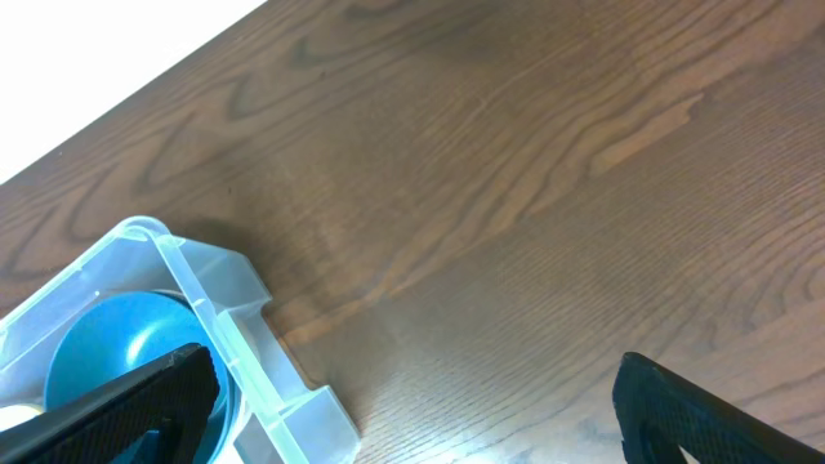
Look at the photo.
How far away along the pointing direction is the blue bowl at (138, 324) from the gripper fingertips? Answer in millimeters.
246 mm
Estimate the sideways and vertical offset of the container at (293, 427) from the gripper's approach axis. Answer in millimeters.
left 87 mm; down 192 mm
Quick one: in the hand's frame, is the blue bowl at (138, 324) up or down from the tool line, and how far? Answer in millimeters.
down 172 mm
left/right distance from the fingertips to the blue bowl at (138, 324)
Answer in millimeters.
left 257 mm
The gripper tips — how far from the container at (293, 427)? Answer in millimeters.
259 mm
